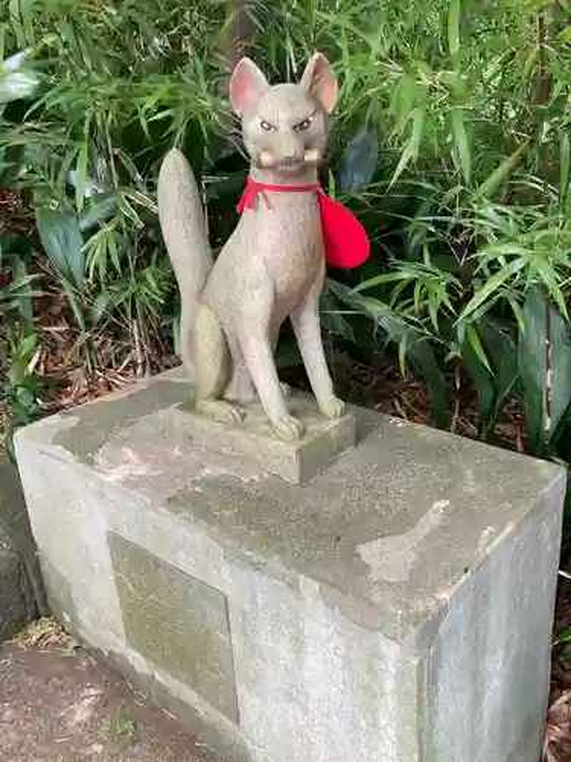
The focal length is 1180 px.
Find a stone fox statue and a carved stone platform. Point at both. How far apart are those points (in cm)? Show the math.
Stone fox statue: pixel (256, 252), depth ≈ 176.4 cm
Carved stone platform: pixel (267, 441), depth ≈ 185.1 cm
Offset across the image ≈ 28.6 cm
Depth offset = 185.1 − 176.4 = 8.7 cm
Total distance = √(offset across the image² + depth offset²) = √(28.6² + 8.7²) = 29.9 cm
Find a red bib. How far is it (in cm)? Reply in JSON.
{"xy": [332, 223], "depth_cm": 180.7}
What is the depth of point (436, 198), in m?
2.15
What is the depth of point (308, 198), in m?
1.74
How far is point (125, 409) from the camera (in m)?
2.19
